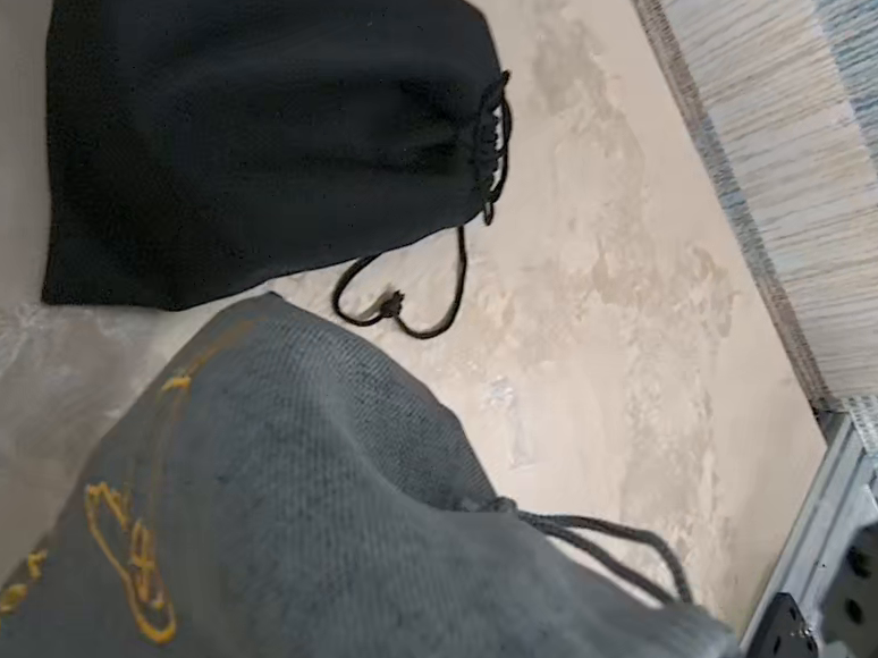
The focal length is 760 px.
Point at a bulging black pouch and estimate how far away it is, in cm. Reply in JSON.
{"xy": [237, 84], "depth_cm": 28.4}
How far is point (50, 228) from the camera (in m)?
0.306
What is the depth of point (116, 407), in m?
0.318
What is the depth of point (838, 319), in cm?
68.9
